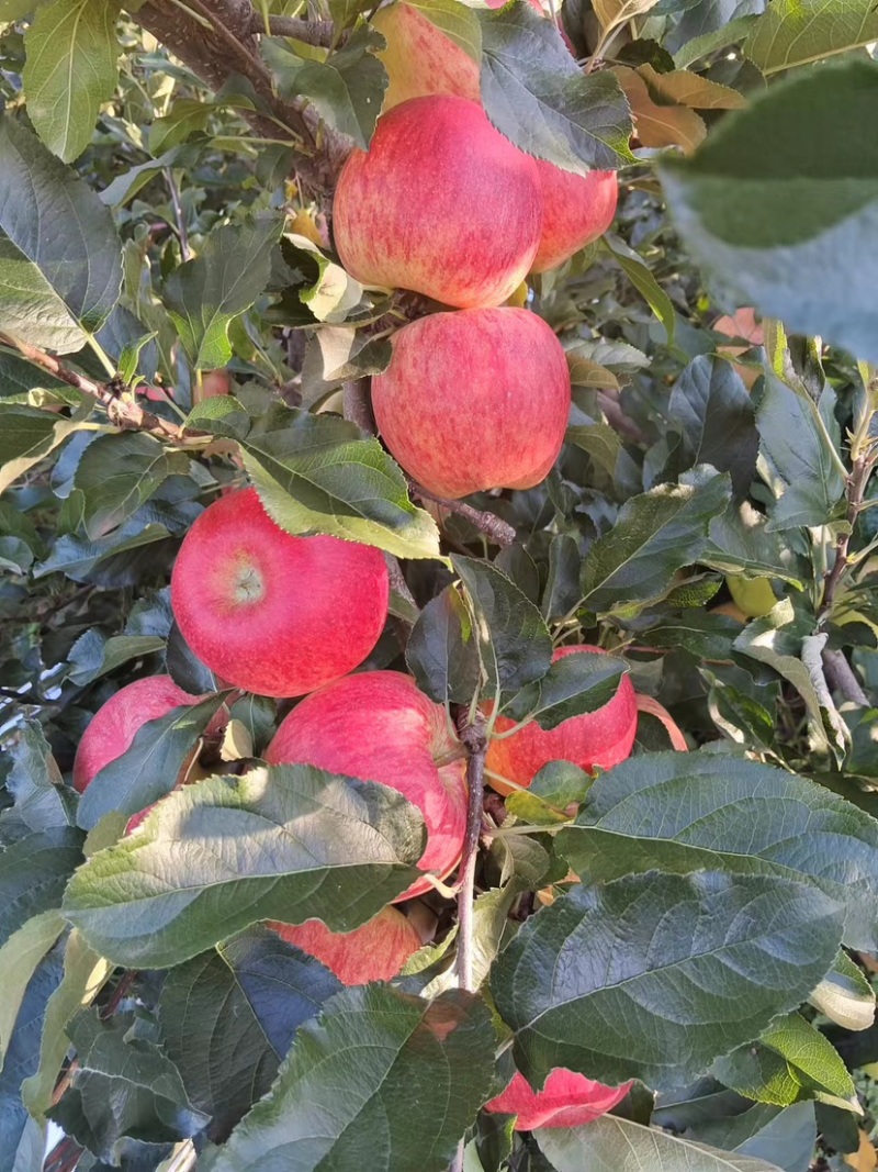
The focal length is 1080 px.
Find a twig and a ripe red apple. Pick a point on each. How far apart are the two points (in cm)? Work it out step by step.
Twig: at (471, 843), depth ≈ 38.6 cm
Ripe red apple: at (385, 754), depth ≈ 38.4 cm
Gap across the image ≈ 4.4 cm
Depth gap = 38.6 - 38.4 = 0.2 cm
Straight-line distance = √(gap across the image² + depth gap²) = √(4.4² + 0.2²) = 4.4 cm
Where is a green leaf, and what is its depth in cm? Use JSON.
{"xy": [246, 863], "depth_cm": 32.2}
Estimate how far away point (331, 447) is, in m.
0.370
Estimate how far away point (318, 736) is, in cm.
39.0
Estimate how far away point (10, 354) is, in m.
0.376
